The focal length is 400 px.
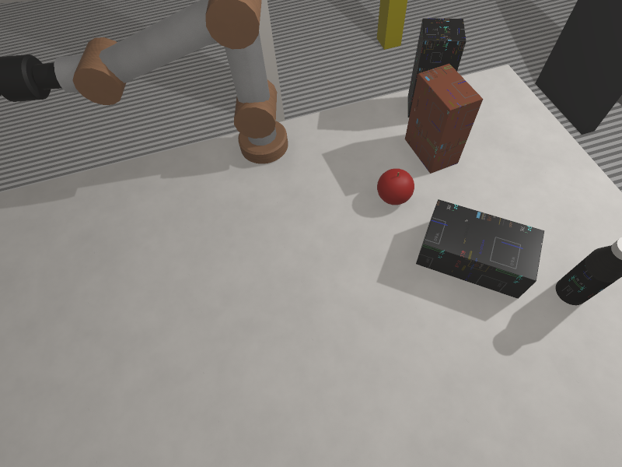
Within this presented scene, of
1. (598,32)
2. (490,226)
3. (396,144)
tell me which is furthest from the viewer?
(598,32)

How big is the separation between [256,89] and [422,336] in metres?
0.498

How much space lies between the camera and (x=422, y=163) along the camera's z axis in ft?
2.641

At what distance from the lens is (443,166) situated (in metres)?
0.790

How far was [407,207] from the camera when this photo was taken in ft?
2.473

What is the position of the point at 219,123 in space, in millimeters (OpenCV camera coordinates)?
(-510, -614, 2220)

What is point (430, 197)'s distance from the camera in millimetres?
763

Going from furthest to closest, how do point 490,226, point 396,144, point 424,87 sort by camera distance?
point 396,144, point 424,87, point 490,226

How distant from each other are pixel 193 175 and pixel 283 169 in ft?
0.610

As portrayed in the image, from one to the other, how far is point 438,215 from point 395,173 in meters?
0.115

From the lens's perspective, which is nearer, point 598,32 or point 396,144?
point 396,144

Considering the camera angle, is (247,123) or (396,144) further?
(396,144)

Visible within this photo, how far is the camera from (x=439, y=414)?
57.0 centimetres

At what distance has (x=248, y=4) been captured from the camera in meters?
0.556

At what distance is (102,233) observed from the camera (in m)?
0.762

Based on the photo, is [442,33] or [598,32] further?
[598,32]

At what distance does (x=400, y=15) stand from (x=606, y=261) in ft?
7.183

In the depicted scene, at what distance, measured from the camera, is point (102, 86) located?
27.03 inches

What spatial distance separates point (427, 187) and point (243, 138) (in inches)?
15.09

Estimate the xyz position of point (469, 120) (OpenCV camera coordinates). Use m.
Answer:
(0.278, -0.198, 0.696)

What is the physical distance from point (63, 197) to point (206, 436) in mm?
564

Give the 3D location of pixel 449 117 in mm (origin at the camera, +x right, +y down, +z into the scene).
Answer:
(233, -194, 668)

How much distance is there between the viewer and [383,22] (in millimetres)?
2362
